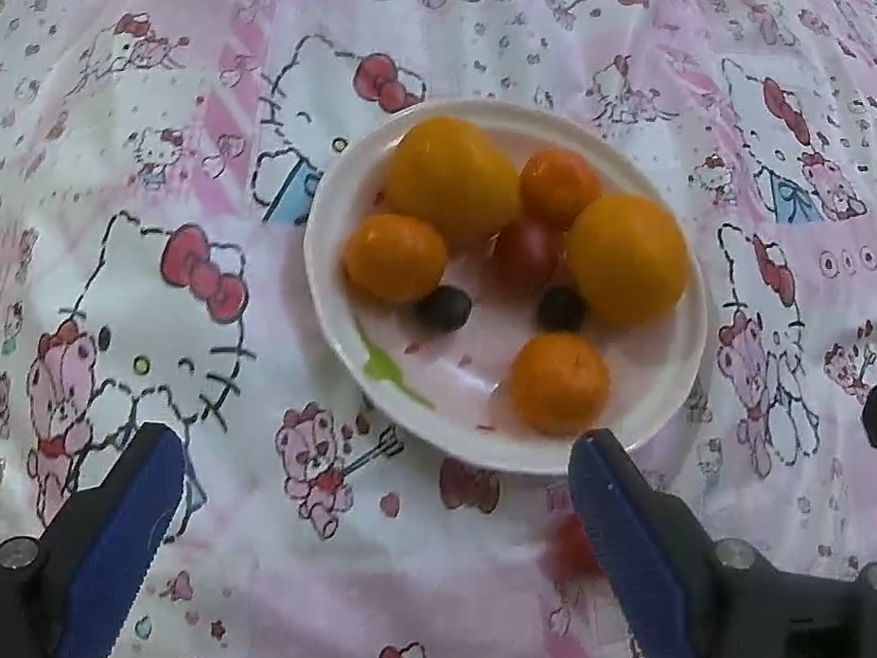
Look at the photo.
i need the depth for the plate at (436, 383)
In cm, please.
24.9 centimeters.
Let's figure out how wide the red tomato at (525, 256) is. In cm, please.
3.1 centimeters.
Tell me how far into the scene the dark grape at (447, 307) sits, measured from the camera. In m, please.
0.255 meters.
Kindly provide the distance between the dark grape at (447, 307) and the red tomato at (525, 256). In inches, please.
1.8 inches.
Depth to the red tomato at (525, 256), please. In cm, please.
26.5 centimeters.
